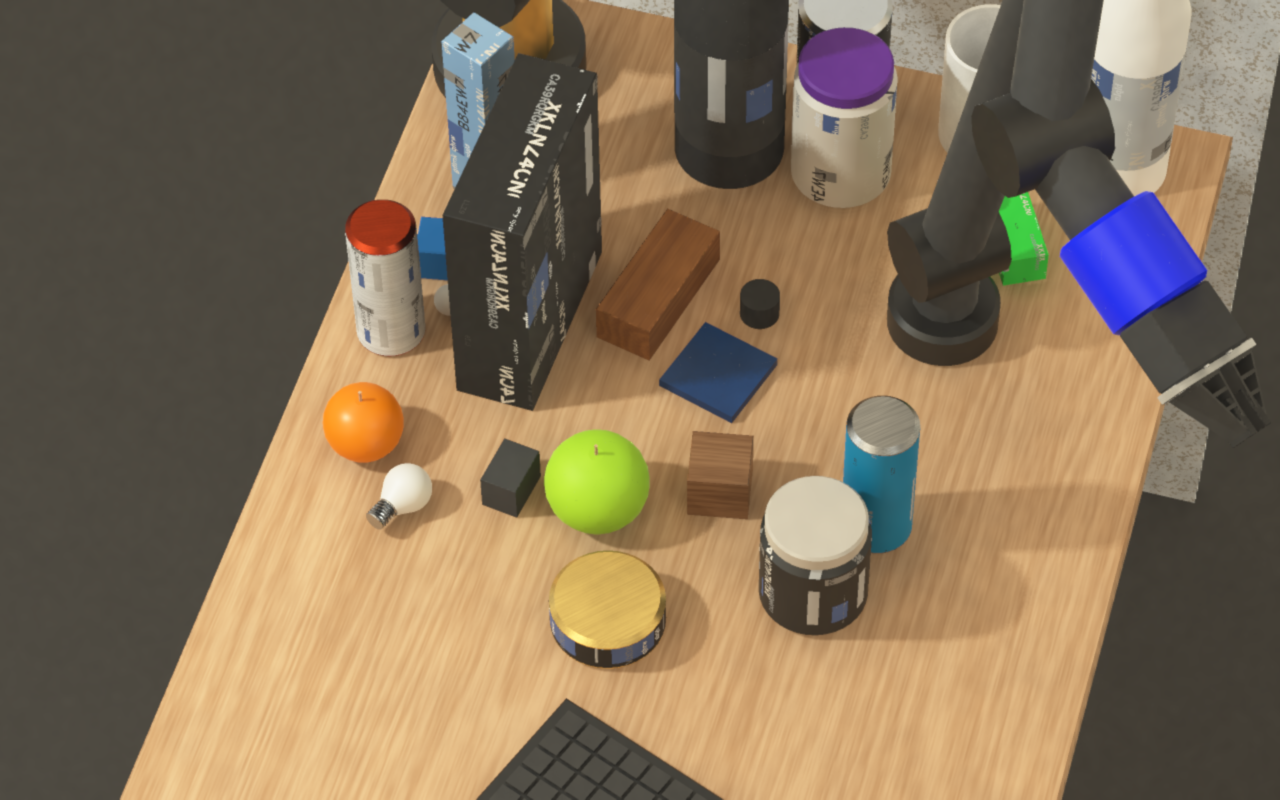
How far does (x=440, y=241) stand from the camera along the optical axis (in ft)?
9.86

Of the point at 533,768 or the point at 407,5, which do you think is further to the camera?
the point at 407,5

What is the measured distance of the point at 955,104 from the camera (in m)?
3.05

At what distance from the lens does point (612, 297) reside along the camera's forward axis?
2969 millimetres

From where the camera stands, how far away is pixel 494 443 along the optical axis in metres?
2.94

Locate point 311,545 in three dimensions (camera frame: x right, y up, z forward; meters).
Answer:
(-0.244, -0.108, 2.883)

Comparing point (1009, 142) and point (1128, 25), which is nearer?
point (1009, 142)

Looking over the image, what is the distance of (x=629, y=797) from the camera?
8.971 feet

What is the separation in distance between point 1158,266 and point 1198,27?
956mm

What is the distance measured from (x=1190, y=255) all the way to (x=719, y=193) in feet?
2.11

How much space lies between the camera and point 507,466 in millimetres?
2882

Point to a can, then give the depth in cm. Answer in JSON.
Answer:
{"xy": [884, 466], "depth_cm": 277.8}

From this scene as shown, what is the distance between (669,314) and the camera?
2.98 meters

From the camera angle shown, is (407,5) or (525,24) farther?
(407,5)

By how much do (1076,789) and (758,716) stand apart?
1.04 meters

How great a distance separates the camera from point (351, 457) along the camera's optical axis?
2.90 m

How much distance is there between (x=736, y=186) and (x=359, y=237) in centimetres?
34.8

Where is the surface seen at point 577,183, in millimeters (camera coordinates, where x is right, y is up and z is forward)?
(-47, 162, 2900)
